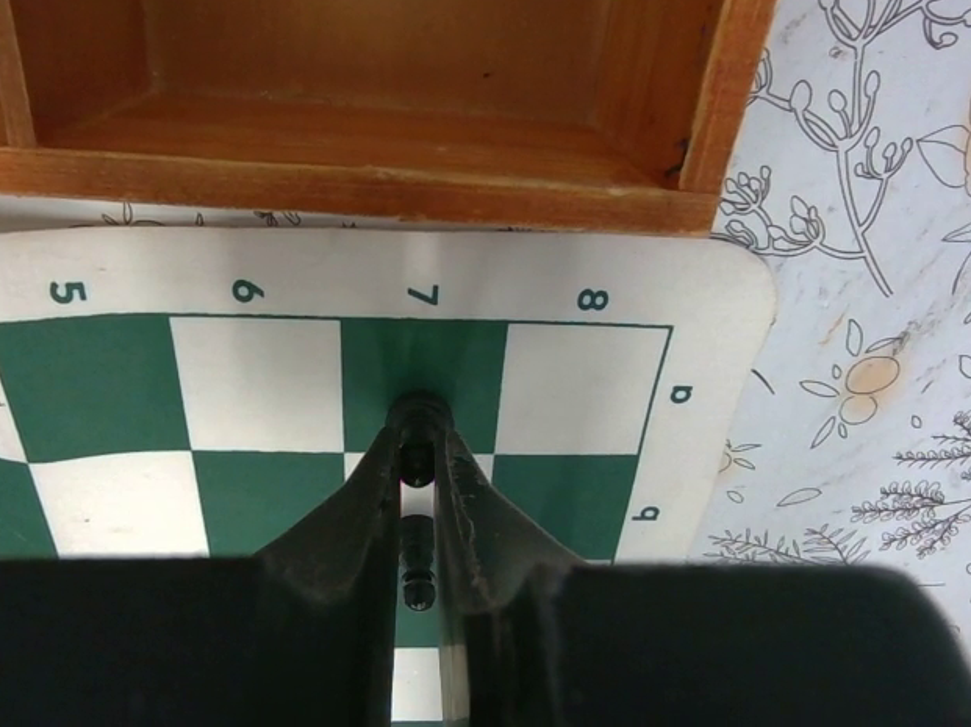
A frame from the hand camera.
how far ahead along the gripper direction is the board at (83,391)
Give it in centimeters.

approximately 1.1 cm

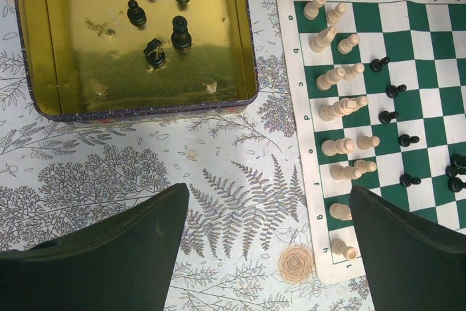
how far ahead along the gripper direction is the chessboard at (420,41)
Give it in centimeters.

approximately 26.0 cm

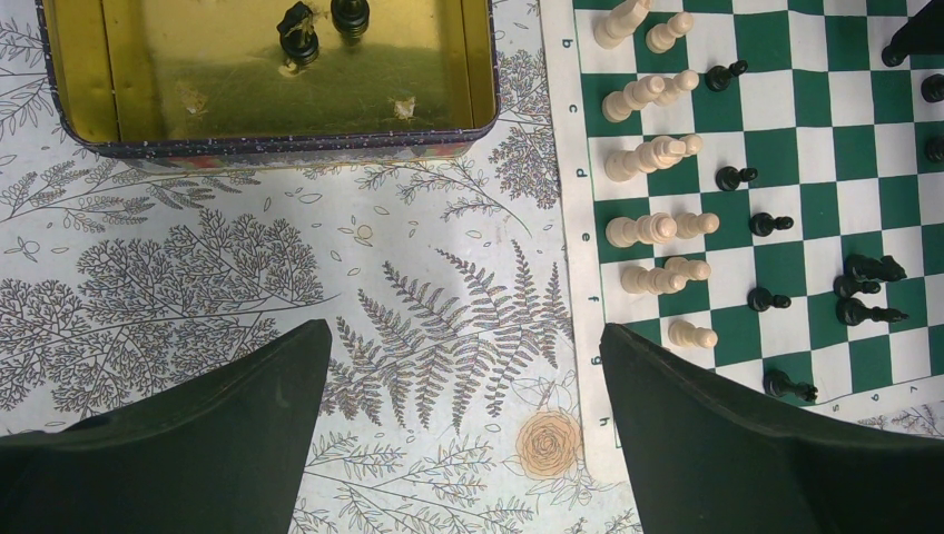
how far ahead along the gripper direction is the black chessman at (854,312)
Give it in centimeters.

approximately 10.2 cm

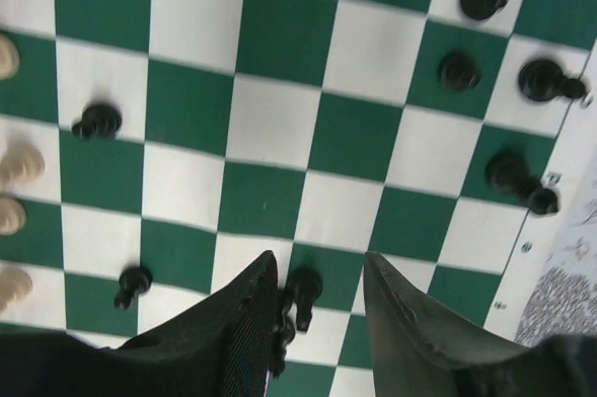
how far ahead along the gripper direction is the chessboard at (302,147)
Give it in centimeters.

approximately 6.6 cm

